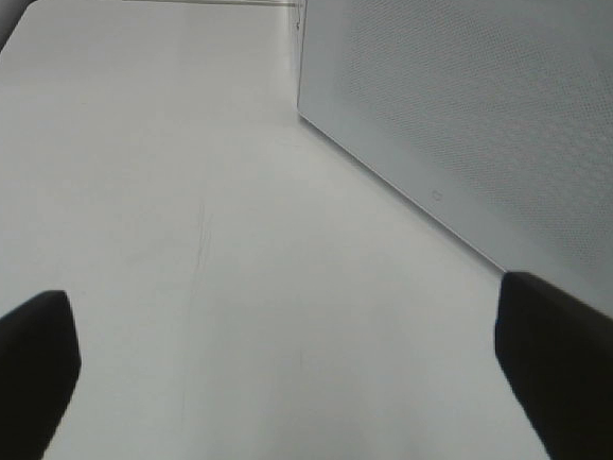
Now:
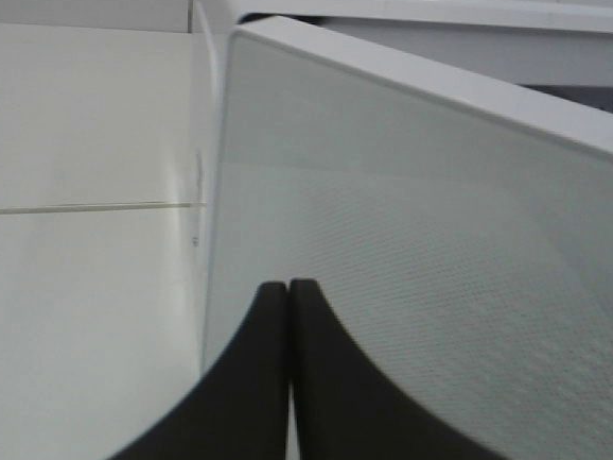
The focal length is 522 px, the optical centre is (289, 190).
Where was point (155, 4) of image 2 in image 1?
out of view
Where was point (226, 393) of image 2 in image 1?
on the gripper
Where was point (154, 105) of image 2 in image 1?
out of view
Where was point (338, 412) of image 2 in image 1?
on the gripper
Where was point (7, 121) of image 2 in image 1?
out of view
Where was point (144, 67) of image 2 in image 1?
out of view
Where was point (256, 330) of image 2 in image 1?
on the gripper
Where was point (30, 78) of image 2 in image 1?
out of view
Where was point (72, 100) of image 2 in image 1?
out of view
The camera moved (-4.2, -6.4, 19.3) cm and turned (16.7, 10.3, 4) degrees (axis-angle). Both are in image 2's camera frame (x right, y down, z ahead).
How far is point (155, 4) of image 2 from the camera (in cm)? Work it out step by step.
In image 1: out of view, so can't triangulate
Depth ≈ 80.9 cm
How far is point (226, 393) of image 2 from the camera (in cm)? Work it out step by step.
In image 1: it moves with the camera, so can't triangulate
Depth ≈ 7.6 cm
